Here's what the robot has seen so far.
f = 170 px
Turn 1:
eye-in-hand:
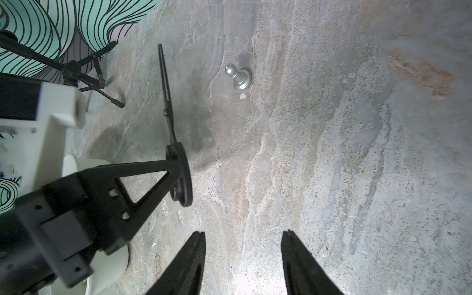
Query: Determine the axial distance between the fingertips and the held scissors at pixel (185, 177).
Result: About 90 mm, forward only.
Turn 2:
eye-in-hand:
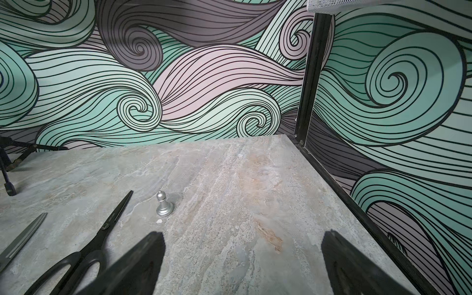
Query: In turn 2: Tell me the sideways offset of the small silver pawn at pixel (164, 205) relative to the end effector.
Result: Something like 124 mm to the left.
